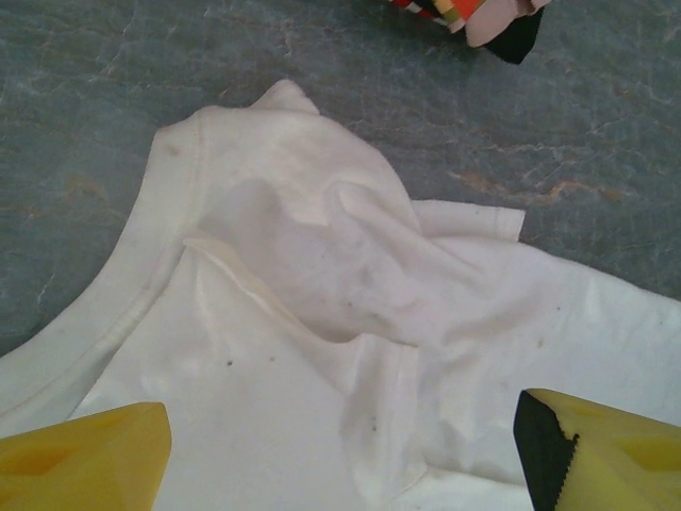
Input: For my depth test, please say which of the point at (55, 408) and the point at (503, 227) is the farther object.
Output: the point at (503, 227)
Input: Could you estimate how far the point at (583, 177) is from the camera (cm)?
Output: 32.9cm
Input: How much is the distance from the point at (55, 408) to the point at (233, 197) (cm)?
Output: 13.5cm
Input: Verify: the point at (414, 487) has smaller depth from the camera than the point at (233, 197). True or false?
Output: false
